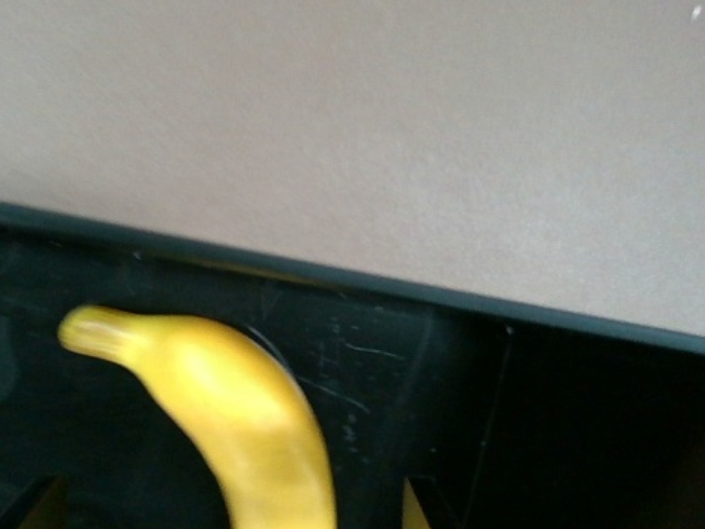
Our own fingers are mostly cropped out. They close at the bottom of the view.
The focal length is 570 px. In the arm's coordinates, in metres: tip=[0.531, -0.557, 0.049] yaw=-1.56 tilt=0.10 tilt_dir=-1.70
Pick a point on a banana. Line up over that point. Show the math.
Banana: pixel (266, 479)
Going straight down, the gripper lands at: (233, 483)
Gap right in the image ≈ 0.010 m
Gap up in the image ≈ 0.002 m
Image right, in the arm's axes = (cos(yaw), sin(yaw)) = (cos(-1.56), sin(-1.56)) = (0.011, -1.000)
Image up, in the arm's axes = (-sin(yaw), cos(yaw)) = (1.000, 0.011)
Move = gap right · image right + gap up · image up = 0.010 · (0.011, -1.000) + 0.002 · (1.000, 0.011) = (0.002, -0.010) m
Goal = tip + move = (0.531, -0.557) + (0.002, -0.010) = (0.533, -0.567) m
Length of the move = √(0.002² + (-0.010)²) = 0.010 m
Lined up before moving (within 0.02 m)? 0.010 < 0.02, so yes
